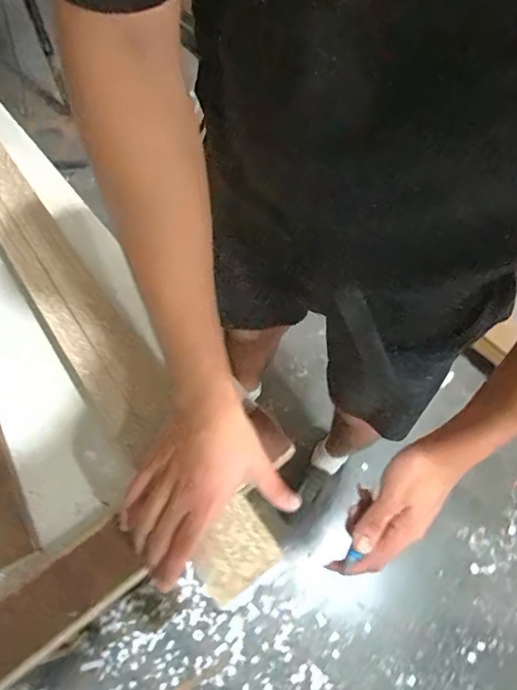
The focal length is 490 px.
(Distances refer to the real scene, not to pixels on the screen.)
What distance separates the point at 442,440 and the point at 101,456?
1.244 feet

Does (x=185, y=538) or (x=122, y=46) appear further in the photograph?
(x=185, y=538)

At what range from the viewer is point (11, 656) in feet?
1.539

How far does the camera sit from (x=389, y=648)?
1163 millimetres

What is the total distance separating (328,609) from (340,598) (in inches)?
1.60

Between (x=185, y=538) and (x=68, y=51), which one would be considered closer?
(x=68, y=51)

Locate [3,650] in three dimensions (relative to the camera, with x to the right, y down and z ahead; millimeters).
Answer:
(-254, 305, 472)

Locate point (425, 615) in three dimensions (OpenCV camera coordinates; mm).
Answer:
(409, 665, 1196)

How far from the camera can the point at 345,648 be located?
3.839ft

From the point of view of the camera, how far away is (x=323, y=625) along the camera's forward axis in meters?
1.191

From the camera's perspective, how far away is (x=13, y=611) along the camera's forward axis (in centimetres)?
48.8

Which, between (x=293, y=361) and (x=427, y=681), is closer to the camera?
(x=427, y=681)

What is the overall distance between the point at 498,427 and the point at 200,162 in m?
0.341

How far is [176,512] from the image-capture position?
44.2 cm

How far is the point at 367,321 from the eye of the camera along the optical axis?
48.3cm

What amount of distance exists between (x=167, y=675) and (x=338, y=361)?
91.6 cm

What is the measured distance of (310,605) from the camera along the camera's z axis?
1206 mm

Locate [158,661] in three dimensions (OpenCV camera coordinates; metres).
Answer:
(-0.240, 0.758, 1.142)

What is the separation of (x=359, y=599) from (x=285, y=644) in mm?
214

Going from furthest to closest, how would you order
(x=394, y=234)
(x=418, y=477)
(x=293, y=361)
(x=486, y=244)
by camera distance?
1. (x=293, y=361)
2. (x=418, y=477)
3. (x=394, y=234)
4. (x=486, y=244)

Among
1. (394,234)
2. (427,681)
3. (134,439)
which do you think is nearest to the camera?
(394,234)

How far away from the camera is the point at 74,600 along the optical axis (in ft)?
1.606

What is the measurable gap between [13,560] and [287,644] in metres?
0.889
